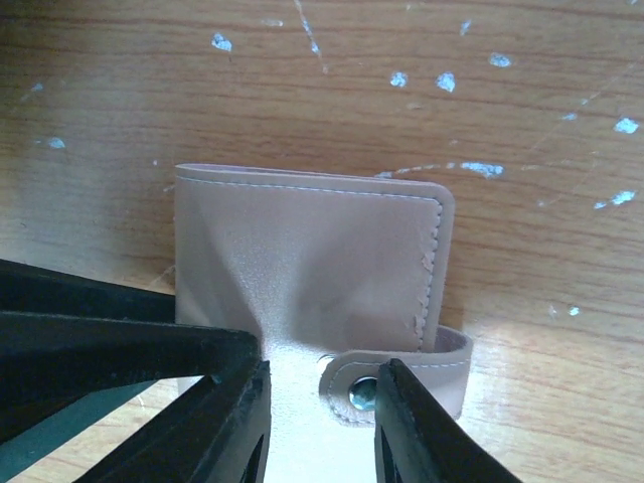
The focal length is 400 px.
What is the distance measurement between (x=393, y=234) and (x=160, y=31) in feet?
0.301

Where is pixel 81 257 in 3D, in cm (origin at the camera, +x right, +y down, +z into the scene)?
(-8.7, 0.6, 14.1)

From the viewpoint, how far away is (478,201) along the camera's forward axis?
10.8 centimetres

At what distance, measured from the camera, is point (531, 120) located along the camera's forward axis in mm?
101

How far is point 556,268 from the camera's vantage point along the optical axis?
0.352ft

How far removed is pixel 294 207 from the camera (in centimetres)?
9.9

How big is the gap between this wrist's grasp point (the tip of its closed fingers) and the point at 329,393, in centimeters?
0.6

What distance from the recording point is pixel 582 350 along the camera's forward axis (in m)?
0.111

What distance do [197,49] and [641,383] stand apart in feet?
0.522

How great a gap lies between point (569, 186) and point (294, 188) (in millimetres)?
72

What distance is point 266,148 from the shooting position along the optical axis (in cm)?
11.7

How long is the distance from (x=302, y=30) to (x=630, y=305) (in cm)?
11.7

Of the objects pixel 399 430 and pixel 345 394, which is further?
pixel 345 394

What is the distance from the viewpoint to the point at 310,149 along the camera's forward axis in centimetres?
11.5

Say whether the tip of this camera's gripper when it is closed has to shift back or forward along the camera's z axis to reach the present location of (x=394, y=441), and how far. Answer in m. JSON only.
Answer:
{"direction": "back", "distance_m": 0.021}

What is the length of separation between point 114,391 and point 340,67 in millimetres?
114

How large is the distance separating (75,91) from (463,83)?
0.120 metres

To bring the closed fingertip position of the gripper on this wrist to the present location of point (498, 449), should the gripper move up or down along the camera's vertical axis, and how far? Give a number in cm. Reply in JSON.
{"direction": "down", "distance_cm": 3.4}

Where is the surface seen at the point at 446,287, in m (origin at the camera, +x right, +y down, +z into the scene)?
(0.036, 0.014, 0.115)

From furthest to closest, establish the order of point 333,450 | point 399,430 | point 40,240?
point 40,240
point 333,450
point 399,430

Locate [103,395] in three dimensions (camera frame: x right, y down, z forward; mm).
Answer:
(-64, 46, 114)

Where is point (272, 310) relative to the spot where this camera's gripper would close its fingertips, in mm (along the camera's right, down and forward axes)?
(-15, -13, 11)

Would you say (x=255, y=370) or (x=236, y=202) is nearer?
(x=255, y=370)

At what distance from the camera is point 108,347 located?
0.242ft

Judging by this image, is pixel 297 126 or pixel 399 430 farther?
pixel 297 126

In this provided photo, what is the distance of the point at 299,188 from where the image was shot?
0.320 feet

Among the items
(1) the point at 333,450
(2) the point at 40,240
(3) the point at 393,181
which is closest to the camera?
(3) the point at 393,181
